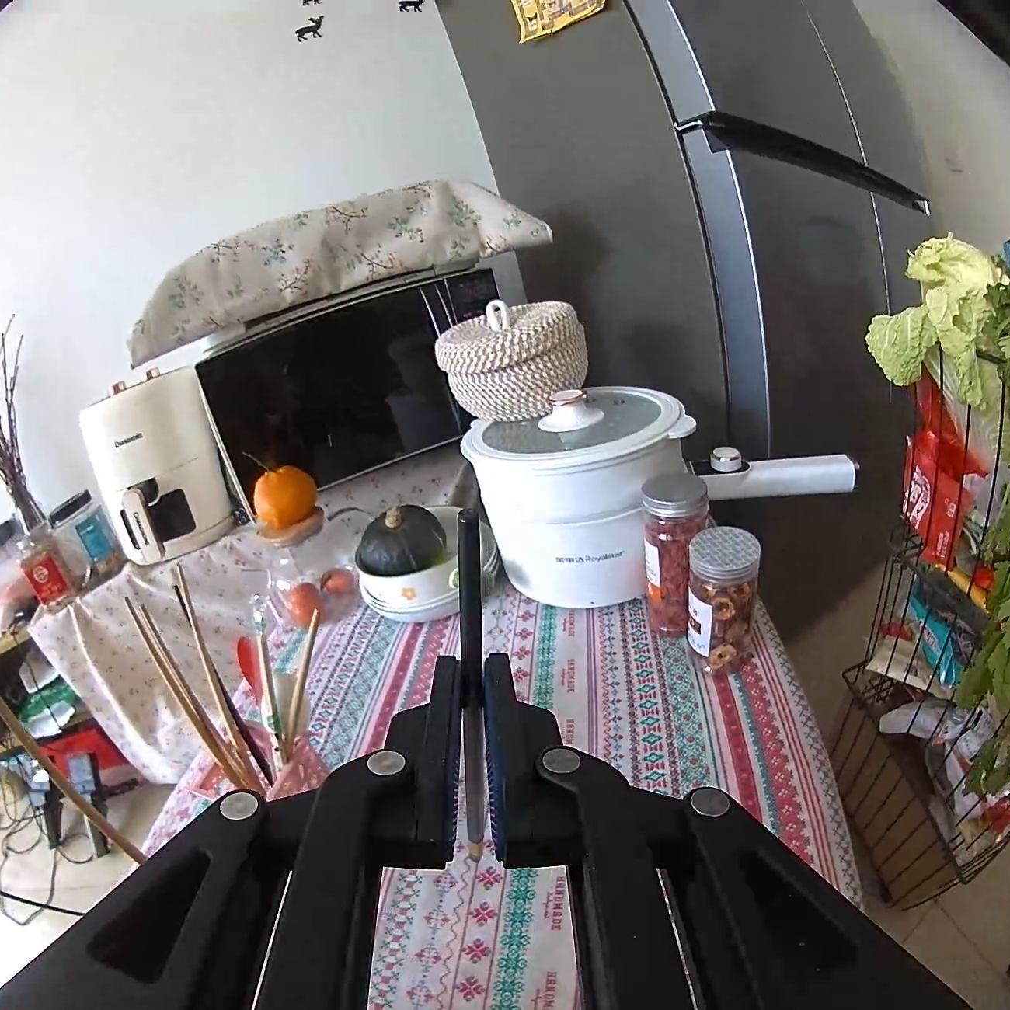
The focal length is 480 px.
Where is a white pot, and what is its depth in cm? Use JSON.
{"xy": [559, 478], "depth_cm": 40.1}
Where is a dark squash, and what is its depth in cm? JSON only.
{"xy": [404, 541], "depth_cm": 52.1}
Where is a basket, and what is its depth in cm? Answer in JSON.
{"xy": [503, 363], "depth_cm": 44.9}
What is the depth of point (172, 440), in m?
0.62
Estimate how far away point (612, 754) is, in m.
0.34
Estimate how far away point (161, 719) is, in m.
0.67
